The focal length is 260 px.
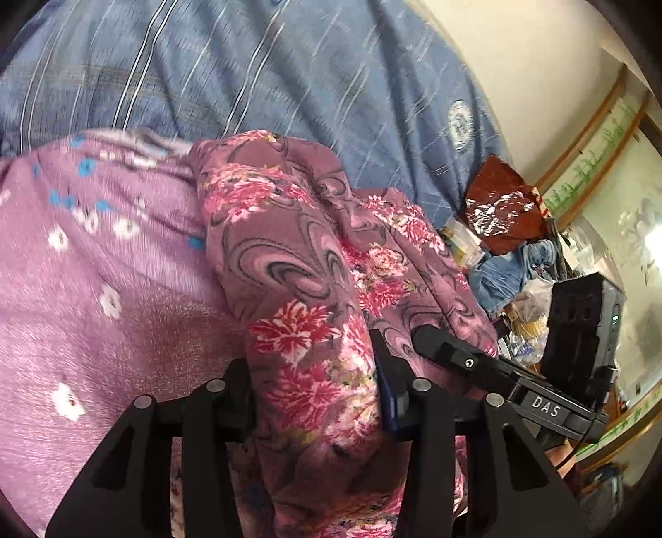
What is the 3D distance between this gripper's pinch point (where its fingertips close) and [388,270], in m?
0.064

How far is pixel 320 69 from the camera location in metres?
0.268

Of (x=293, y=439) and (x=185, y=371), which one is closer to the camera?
(x=293, y=439)

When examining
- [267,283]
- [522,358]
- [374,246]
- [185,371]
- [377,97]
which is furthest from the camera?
[522,358]

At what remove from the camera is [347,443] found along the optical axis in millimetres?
64

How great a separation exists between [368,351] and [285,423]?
0.120ft

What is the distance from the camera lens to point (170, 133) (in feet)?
0.744

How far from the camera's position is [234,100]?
245 millimetres

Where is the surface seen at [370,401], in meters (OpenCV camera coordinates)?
(0.016, 0.040, 0.070)

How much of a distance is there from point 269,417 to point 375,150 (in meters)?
0.417

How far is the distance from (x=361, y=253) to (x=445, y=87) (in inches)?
20.09

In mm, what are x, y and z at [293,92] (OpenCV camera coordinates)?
(-33, -234, 272)

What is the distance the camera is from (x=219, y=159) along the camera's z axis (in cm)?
14.0

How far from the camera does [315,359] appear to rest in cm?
7.4

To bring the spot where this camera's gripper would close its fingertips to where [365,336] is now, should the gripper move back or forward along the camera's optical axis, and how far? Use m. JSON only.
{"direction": "back", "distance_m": 0.043}

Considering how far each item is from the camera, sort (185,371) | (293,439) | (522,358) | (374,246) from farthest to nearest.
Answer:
(522,358) > (374,246) > (185,371) > (293,439)

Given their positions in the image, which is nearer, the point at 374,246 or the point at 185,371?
the point at 185,371

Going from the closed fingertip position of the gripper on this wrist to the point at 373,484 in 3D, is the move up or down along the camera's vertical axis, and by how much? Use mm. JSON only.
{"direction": "down", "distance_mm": 34}

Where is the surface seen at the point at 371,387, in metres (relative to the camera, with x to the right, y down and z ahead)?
(0.017, 0.036, 0.073)

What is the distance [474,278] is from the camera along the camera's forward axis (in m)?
0.577

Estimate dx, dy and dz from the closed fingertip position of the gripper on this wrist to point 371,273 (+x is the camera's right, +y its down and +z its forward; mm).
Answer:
(33, -34, 25)

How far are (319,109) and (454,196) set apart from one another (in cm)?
44.2

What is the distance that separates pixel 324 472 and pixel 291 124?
1.165 ft

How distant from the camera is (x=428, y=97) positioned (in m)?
0.345

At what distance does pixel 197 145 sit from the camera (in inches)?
6.72

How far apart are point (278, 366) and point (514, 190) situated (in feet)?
2.597
